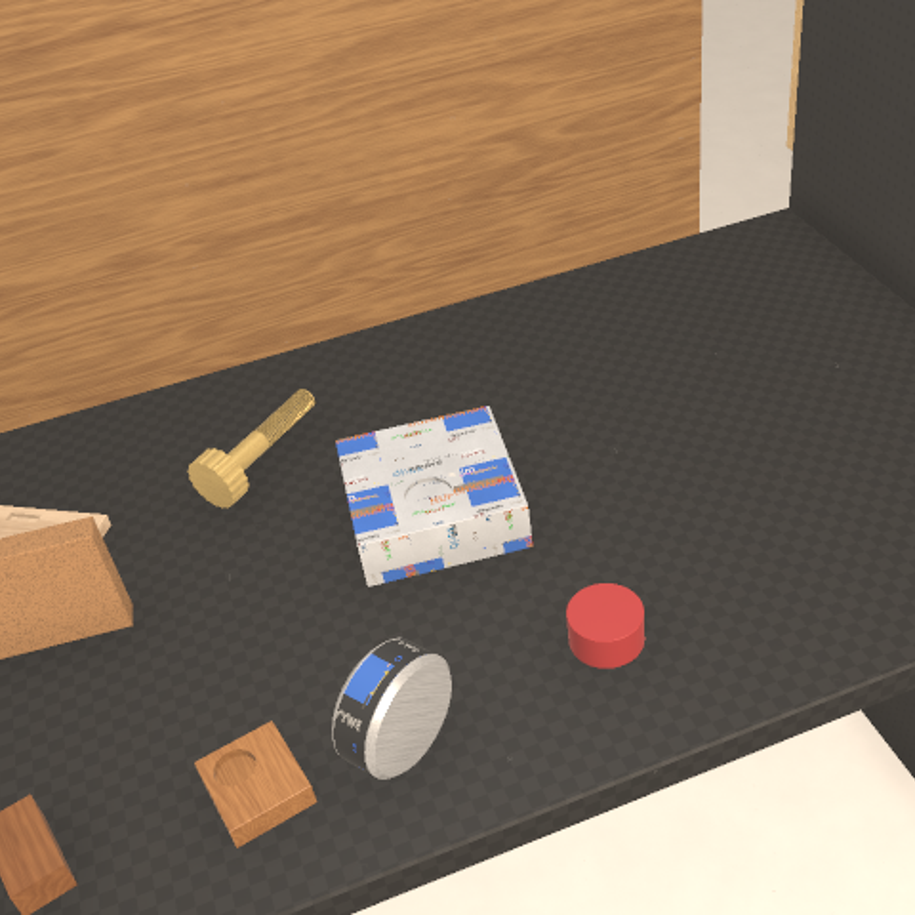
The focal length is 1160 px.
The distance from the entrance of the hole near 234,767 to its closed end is 0.007 m.
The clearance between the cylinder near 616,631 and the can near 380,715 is 0.092 m.
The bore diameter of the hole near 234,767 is 0.028 m.
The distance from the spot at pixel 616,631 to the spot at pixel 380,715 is 0.180 m.
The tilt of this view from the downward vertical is 50 deg.
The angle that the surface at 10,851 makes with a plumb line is 90 deg.
